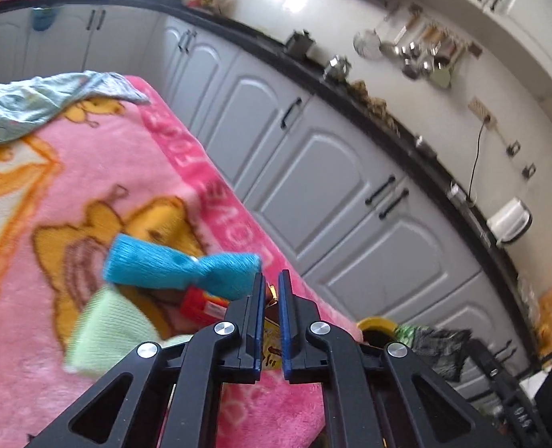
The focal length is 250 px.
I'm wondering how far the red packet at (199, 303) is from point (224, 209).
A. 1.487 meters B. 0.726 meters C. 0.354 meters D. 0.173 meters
D.
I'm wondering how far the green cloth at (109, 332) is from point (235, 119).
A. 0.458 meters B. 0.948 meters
B.
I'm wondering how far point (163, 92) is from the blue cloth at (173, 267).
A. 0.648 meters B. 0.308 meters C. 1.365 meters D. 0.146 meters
C.
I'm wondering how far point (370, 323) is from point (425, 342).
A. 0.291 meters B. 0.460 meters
A.
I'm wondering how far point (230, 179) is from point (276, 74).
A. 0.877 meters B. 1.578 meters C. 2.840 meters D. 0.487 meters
D.
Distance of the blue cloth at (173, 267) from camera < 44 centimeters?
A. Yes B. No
A.
